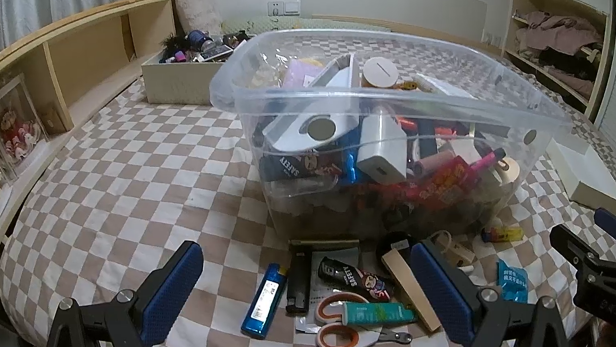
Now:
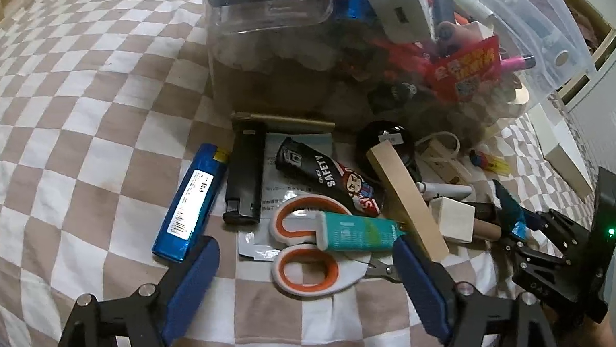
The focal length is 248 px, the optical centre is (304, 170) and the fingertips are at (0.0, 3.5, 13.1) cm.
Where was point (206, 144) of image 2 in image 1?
[272, 264]
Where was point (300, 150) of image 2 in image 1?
[333, 264]
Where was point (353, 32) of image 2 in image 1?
[356, 188]
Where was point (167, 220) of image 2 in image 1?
[250, 310]
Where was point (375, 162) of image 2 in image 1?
[386, 265]
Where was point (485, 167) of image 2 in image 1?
[495, 240]
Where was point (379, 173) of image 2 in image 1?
[389, 271]
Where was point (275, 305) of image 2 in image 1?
out of view
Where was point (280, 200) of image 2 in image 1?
[321, 296]
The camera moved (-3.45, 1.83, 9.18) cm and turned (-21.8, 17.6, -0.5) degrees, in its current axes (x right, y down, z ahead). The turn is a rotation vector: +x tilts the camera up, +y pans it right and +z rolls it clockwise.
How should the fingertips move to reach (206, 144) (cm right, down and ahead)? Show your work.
Match in image 1: (272, 264)
Lens distortion: too large to triangulate
Estimated depth ≈ 16.0 cm
Right of the camera ≈ -6.8 cm
Down from the camera ≈ -1.8 cm
From the fingertips = (right, down, depth) - fingertips = (-6.8, -1.8, 16.0) - (0.0, 3.5, 13.1) = (-6.8, -5.3, 2.9) cm
Between the fingers? no
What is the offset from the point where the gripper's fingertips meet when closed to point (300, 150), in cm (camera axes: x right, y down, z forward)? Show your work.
Match in image 1: (333, 264)
Lens distortion: too large to triangulate
Estimated depth ≈ 16.9 cm
Right of the camera = (x - centre x) * depth / focal length = (300 - 304) * 16.9 / 248 = -0.3 cm
Down from the camera = (y - centre y) * depth / focal length = (150 - 170) * 16.9 / 248 = -1.4 cm
From the fingertips = (right, down, depth) - fingertips = (-0.3, -1.4, 16.9) - (0.0, 3.5, 13.1) = (-0.3, -4.9, 3.8) cm
Between the fingers? no
